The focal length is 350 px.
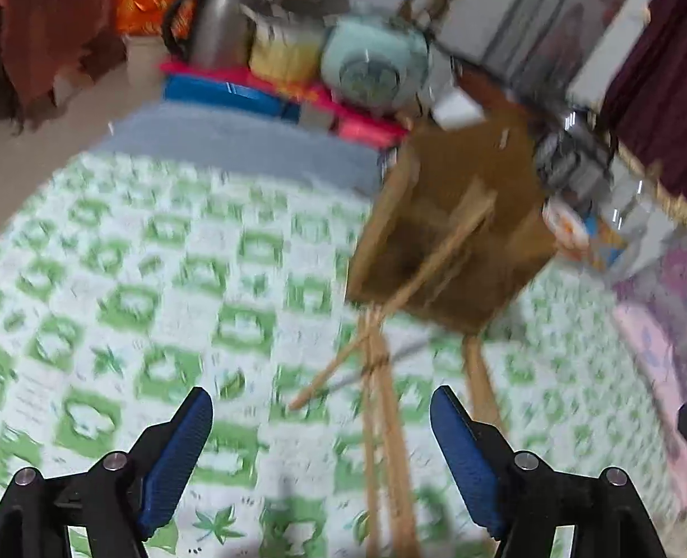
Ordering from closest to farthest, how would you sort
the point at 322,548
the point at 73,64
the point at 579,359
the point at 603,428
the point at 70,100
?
the point at 322,548 < the point at 603,428 < the point at 579,359 < the point at 73,64 < the point at 70,100

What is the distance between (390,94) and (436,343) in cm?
52.0

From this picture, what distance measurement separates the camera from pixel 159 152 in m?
0.374

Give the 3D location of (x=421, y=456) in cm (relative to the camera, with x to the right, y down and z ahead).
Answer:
(6.0, 13.2, 22.9)

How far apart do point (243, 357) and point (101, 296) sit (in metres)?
0.123

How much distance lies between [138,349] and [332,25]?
0.703 m

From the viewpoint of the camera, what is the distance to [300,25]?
0.548 meters

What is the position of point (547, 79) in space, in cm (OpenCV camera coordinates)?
(94.2, -92.4, 118.5)

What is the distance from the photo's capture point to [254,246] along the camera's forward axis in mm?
309

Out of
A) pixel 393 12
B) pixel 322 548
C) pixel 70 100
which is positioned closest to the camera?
pixel 322 548

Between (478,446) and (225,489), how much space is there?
0.524ft

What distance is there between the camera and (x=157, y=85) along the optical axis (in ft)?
4.282

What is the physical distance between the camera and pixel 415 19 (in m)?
1.557

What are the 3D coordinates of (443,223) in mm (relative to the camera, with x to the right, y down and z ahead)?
(72, -40, 238)

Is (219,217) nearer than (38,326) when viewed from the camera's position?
No

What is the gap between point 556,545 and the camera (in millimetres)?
199

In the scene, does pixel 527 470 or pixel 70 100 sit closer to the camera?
pixel 527 470

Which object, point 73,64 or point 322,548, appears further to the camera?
point 73,64

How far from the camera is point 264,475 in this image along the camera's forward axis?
0.598ft

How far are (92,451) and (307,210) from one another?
0.308 m

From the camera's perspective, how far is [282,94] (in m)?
0.624

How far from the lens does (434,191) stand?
0.280 metres

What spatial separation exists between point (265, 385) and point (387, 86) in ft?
1.956
